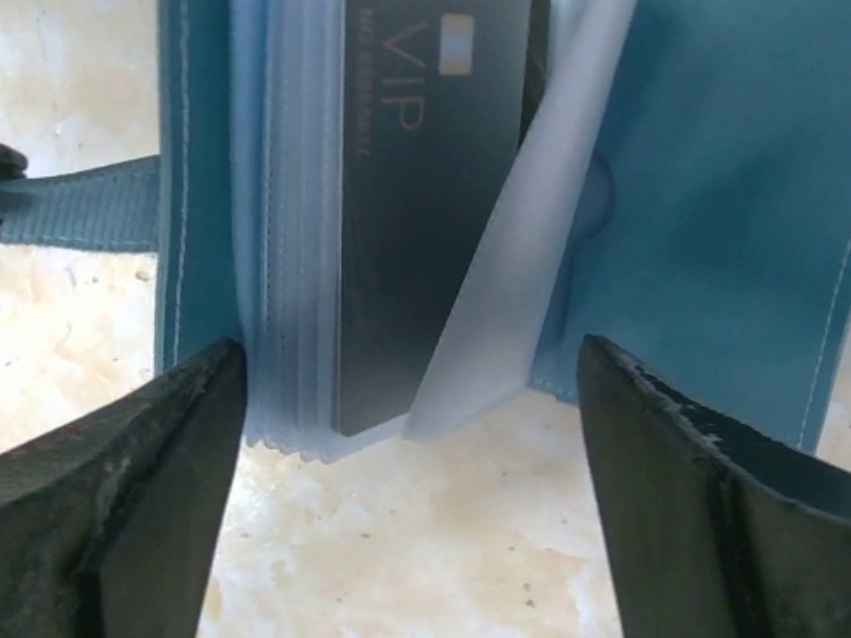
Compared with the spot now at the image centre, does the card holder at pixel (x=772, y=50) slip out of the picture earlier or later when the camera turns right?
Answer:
later
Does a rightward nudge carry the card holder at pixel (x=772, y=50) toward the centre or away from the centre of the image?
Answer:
away from the centre
